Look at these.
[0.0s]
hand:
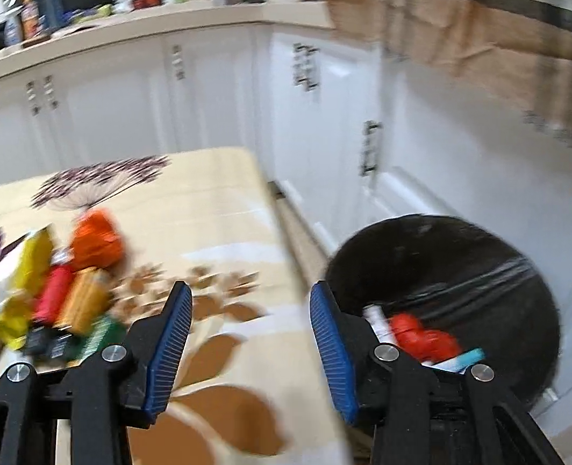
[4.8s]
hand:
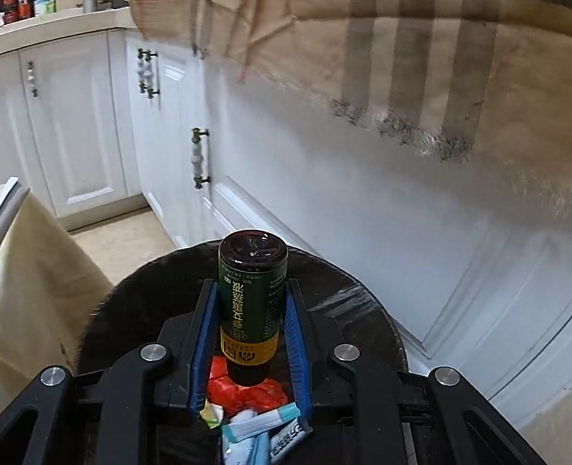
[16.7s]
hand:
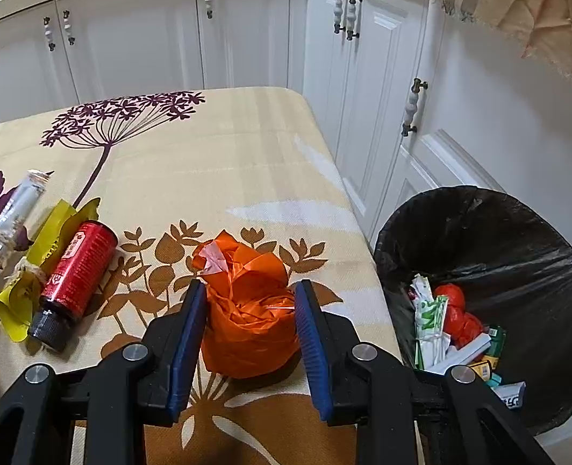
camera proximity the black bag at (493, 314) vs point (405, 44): The black bag at (493, 314)
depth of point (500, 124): 15 inches
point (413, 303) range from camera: 14 inches
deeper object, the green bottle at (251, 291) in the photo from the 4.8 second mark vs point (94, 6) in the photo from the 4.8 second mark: Point (94, 6) in the photo from the 4.8 second mark
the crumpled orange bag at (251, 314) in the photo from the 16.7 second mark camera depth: 5 inches
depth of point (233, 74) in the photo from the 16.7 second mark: 40 inches
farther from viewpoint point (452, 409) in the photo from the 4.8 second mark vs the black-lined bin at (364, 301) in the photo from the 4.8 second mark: The black-lined bin at (364, 301) in the photo from the 4.8 second mark
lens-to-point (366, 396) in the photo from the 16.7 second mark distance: 3 inches
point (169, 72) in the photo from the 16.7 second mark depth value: 37 inches
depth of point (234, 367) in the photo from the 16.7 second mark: 5 inches
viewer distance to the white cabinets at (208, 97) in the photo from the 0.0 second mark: 41 inches
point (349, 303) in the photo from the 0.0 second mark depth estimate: 15 inches
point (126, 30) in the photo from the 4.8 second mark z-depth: 31 inches
